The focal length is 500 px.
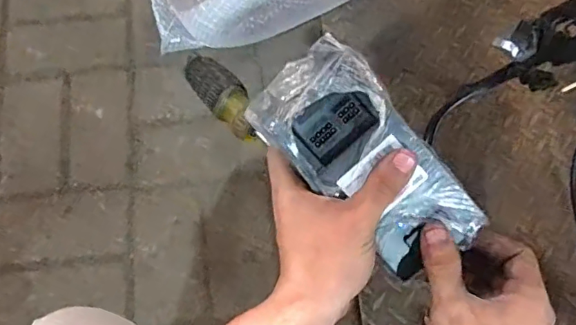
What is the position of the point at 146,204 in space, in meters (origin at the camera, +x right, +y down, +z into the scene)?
(-0.218, 0.064, 0.768)

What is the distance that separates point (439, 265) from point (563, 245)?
54.9cm

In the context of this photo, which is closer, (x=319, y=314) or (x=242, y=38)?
(x=319, y=314)

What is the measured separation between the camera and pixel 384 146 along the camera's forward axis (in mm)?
301

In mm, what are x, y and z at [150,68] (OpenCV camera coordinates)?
(-236, -161, 852)

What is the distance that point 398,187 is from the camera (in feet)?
0.962

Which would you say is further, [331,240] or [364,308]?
[364,308]

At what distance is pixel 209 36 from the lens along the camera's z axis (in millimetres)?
758

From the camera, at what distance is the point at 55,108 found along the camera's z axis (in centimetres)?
82.8

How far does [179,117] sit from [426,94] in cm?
41.2

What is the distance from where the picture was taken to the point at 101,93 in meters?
0.829

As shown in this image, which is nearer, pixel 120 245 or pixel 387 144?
pixel 387 144

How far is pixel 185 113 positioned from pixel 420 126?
0.385 m

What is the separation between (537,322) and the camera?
10.87 inches

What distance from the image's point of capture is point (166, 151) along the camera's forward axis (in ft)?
2.640

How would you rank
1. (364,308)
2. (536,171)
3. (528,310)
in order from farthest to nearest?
1. (536,171)
2. (364,308)
3. (528,310)

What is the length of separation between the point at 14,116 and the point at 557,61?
819 mm

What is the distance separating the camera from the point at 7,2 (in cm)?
89.1

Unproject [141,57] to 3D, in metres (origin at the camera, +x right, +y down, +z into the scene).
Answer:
(-0.253, -0.181, 0.862)

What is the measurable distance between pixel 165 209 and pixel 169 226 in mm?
28

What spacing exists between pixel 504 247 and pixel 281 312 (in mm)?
145

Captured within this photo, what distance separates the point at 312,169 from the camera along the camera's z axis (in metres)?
0.306

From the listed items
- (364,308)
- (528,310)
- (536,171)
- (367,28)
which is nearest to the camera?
(528,310)
